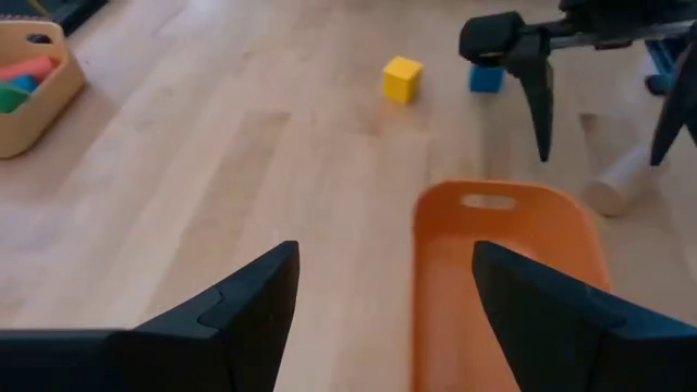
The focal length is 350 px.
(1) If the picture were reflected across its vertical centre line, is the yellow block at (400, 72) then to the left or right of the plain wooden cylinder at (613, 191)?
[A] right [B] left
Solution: A
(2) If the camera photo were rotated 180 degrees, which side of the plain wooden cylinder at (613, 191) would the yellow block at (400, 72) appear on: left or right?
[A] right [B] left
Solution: A
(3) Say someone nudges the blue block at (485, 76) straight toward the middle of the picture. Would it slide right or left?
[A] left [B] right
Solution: A
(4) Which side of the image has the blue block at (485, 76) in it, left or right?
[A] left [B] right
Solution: B
